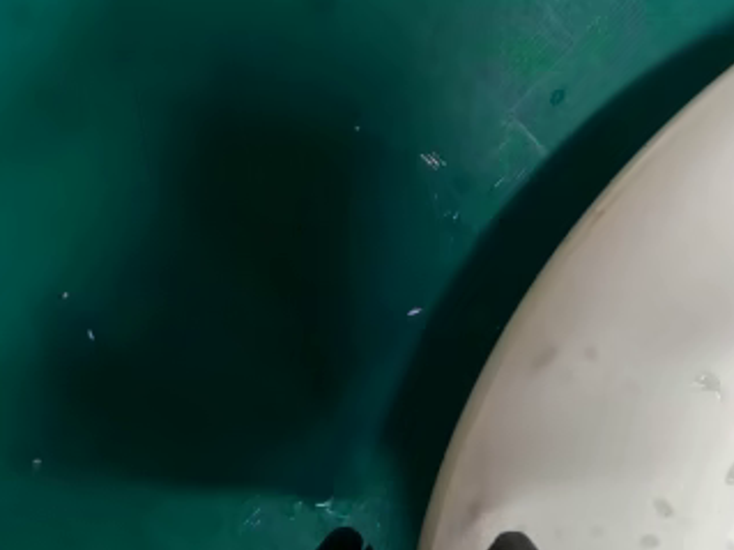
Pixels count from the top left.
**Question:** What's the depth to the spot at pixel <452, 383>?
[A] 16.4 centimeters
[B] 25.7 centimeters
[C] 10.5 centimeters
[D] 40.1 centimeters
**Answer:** C

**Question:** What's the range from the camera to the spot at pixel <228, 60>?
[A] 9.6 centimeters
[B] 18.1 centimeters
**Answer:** A

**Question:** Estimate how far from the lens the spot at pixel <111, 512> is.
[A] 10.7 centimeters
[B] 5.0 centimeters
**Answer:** A

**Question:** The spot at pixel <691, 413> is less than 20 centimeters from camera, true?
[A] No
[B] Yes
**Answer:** B

